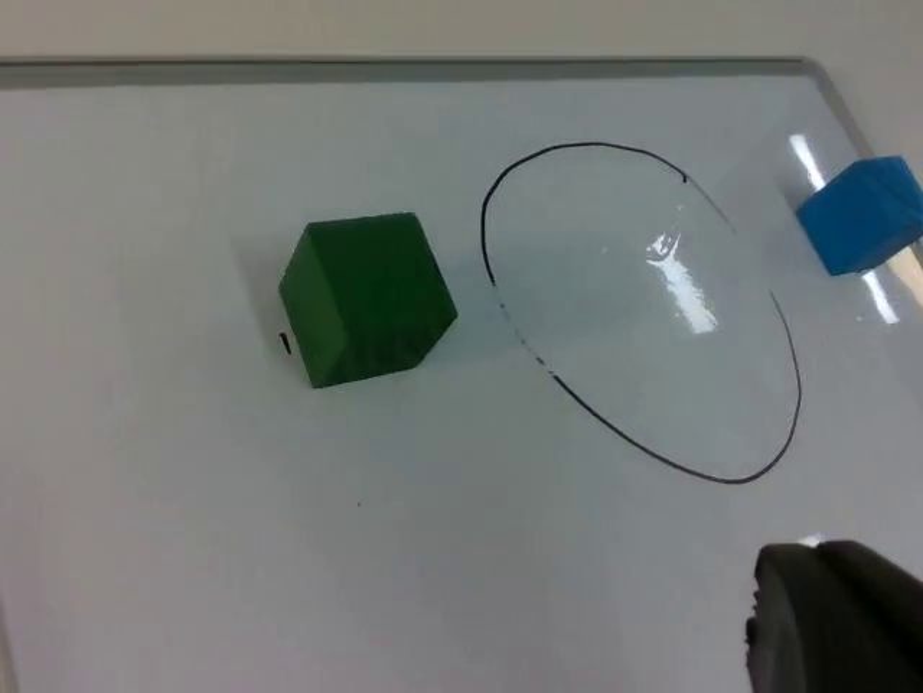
Q: To stop the green cube at (x=367, y=299) from being pushed sideways into the blue cube at (x=863, y=215), which side of the green cube at (x=367, y=299) should a stopper go on, left or right, as the camera sees it?
A: right
Q: Would shifting the blue cube at (x=863, y=215) to the right, in the camera's view, reduce its clearance from the green cube at (x=367, y=299)?
A: no
Q: If they were exactly equal in size, which would fill less of the frame: the green cube at (x=367, y=299) or the blue cube at (x=863, y=215)?
A: the blue cube
